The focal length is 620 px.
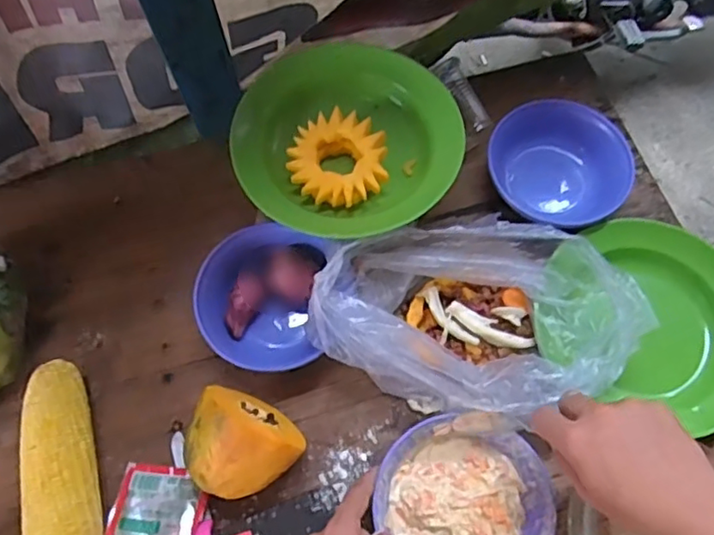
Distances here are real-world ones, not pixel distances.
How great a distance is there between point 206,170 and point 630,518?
0.56 m

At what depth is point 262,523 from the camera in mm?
546

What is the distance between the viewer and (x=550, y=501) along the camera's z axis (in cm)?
52.4

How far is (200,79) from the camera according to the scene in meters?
0.66

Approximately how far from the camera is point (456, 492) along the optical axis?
542mm

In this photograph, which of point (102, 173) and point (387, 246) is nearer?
point (387, 246)

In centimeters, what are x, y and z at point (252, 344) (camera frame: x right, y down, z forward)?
(-10.2, 7.5, 61.3)

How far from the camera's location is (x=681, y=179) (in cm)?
193.6

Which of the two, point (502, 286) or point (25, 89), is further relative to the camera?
point (25, 89)

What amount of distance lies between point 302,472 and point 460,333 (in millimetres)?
198

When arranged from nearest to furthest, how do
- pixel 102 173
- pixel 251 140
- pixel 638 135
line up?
pixel 251 140, pixel 102 173, pixel 638 135

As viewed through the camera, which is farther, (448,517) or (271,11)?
(271,11)

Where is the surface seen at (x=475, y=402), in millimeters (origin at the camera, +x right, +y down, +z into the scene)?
(98, 112, 515)

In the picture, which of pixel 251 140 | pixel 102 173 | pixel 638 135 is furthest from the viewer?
pixel 638 135

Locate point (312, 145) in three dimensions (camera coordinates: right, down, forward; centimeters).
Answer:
(-4.3, -11.8, 60.4)

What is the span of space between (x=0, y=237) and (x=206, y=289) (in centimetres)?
25.4

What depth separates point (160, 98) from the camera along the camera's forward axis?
2.809 ft

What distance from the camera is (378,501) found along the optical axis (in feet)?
1.71

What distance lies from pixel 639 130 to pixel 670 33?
34.1 centimetres

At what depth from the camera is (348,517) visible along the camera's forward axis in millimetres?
474

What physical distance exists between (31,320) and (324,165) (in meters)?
0.34

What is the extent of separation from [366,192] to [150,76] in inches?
16.07

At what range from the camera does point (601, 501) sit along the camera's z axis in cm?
40.6
